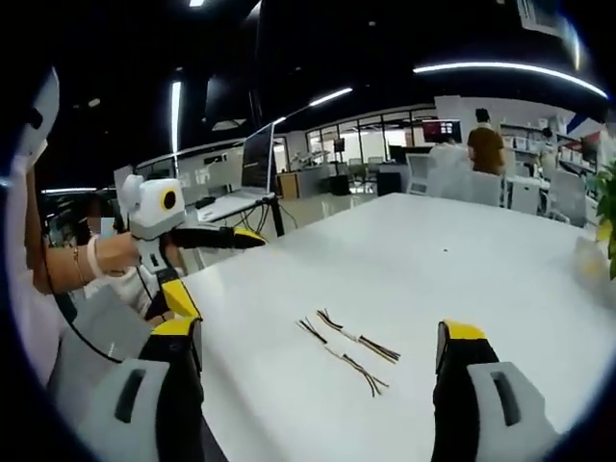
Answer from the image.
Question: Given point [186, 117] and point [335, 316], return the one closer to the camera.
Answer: The closer one is point [335, 316].

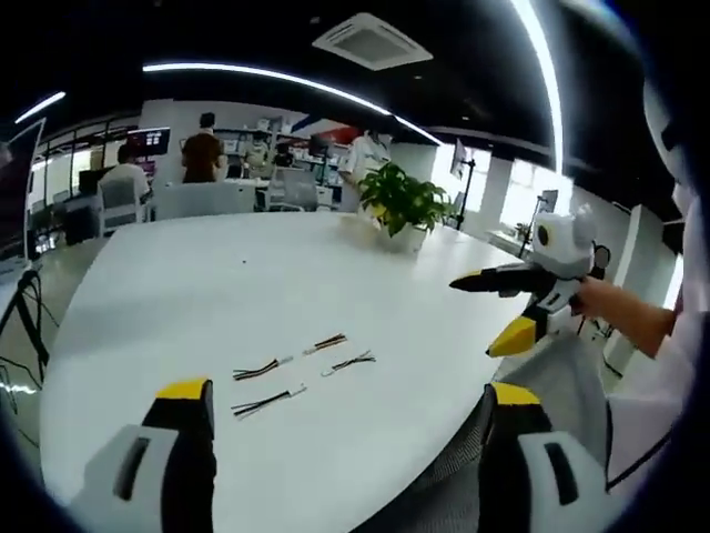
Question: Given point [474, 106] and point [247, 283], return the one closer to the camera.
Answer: The closer one is point [247, 283].

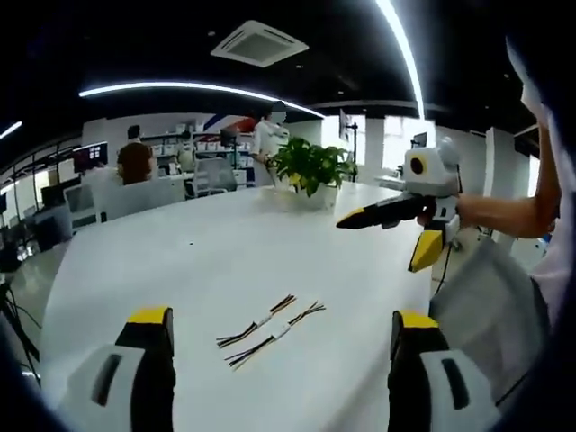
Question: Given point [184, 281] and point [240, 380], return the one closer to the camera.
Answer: The closer one is point [240, 380].

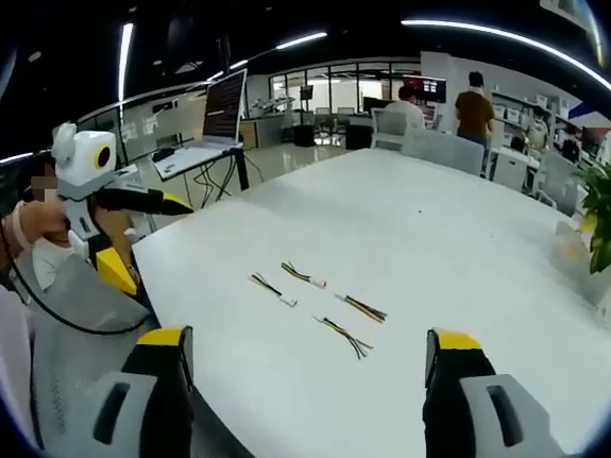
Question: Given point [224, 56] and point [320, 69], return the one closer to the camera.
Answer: The closer one is point [224, 56].

